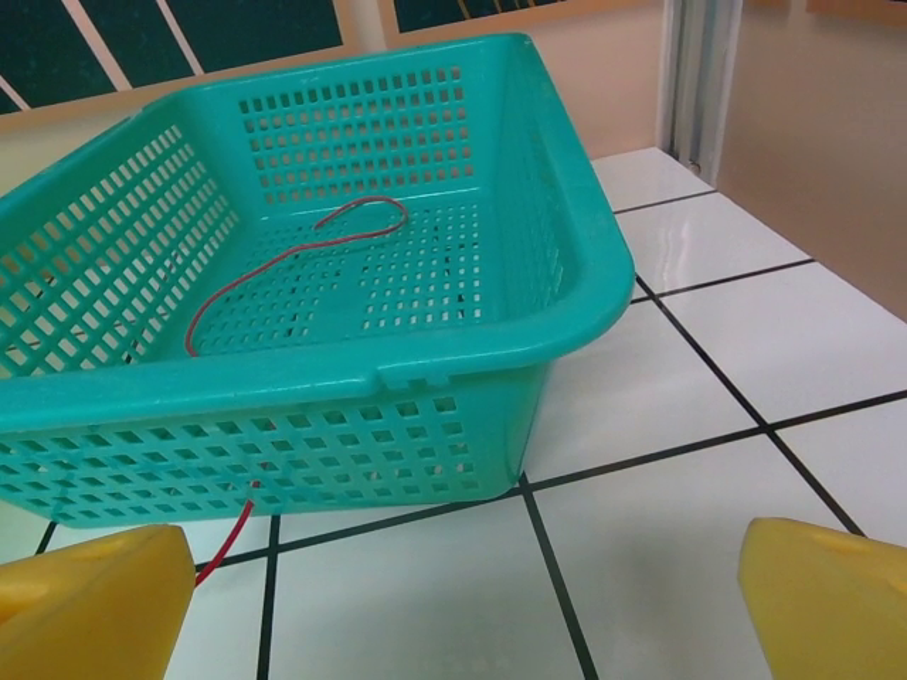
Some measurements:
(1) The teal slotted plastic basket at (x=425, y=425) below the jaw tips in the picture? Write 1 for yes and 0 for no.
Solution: 0.
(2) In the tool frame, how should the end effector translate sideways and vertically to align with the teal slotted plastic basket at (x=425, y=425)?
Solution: You'd move 1.0 cm left and 2.1 cm down.
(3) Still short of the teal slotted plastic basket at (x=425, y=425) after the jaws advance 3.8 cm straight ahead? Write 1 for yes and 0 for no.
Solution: 1
